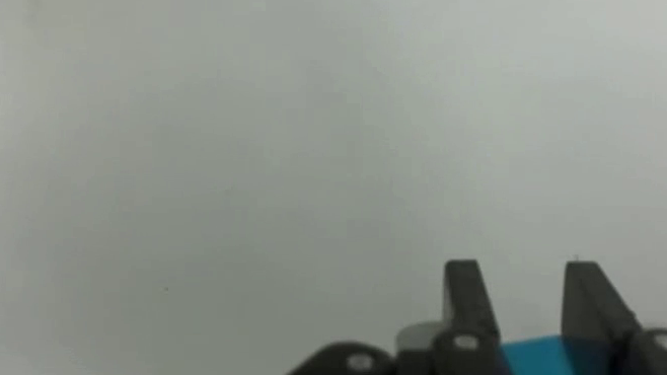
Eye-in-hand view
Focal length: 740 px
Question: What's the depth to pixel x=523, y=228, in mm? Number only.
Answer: 274

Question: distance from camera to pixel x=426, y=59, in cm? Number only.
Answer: 27.0

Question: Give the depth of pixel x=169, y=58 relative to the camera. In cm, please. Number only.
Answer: 29.8

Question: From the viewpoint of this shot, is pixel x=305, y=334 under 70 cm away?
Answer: Yes.

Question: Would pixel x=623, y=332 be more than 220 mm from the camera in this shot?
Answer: No.

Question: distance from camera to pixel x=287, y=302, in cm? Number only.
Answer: 30.8

